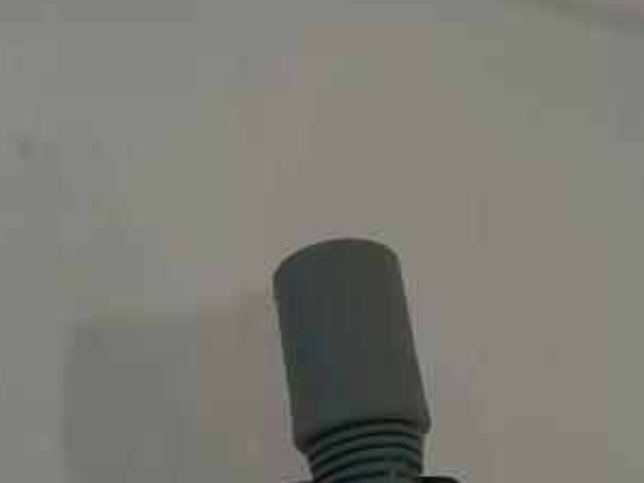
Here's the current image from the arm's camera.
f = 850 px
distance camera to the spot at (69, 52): 33.0 centimetres
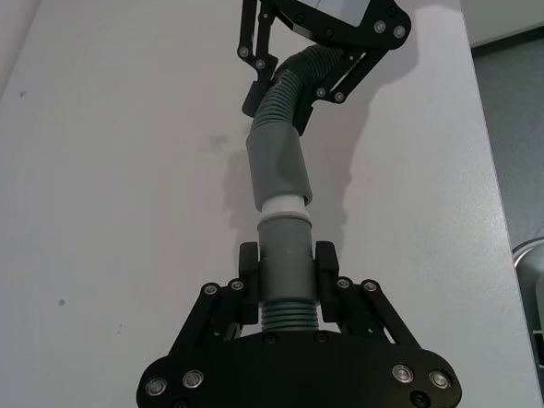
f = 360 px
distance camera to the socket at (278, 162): 17.2 centimetres
